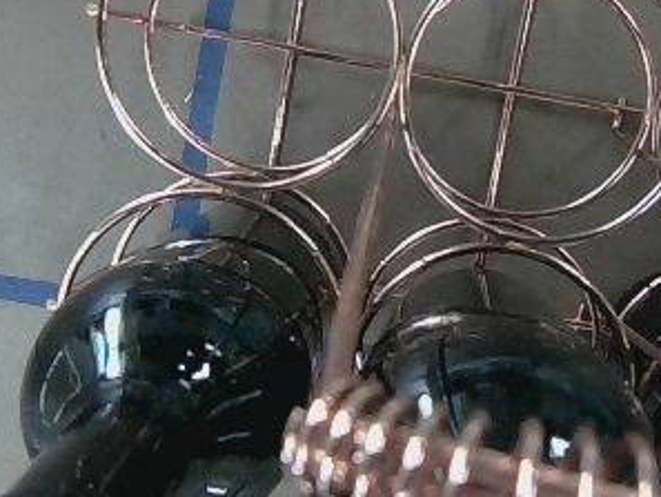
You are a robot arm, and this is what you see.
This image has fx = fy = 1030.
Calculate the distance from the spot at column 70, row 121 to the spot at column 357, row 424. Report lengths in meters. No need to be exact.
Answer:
Around 0.33m, point to point.
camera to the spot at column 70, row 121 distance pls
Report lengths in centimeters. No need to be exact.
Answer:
Roughly 41cm from the viewpoint.
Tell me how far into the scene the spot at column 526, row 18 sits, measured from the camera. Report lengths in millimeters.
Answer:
Roughly 386mm from the viewpoint.
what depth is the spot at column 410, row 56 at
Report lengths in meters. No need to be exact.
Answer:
Looks like 0.37m.
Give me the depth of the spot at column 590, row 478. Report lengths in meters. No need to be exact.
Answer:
Somewhere near 0.10m.
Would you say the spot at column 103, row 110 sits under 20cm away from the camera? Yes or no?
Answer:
no
